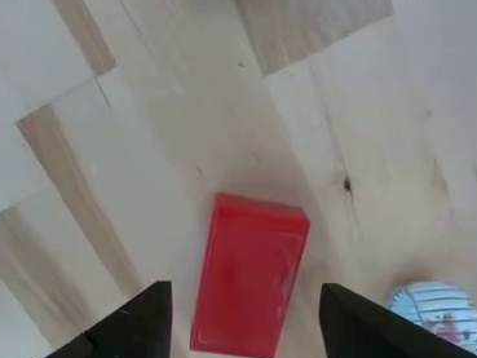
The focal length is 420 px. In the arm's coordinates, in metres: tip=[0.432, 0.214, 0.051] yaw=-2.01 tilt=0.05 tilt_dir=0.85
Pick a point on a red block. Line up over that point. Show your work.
Red block: at (248, 274)
Where the gripper would land: (243, 240)
Error right in the image ≈ 0.003 m
Error up in the image ≈ -0.014 m
Image right, in the arm's axes = (cos(yaw), sin(yaw)) = (cos(-2.01), sin(-2.01)) = (-0.425, -0.905)
Image up, in the arm's axes = (-sin(yaw), cos(yaw)) = (0.905, -0.425)
Move = error right × image right + error up × image up = 0.003 × (-0.425, -0.905) + (-0.014) × (0.905, -0.425) = (-0.014, 0.003) m
Goal = tip + move = (0.432, 0.214) + (-0.014, 0.003) = (0.418, 0.217) m
Length of the move = √((-0.014)² + 0.003²) = 0.014 m
Lined up before moving (within 0.02 m)? 0.014 < 0.02, so yes
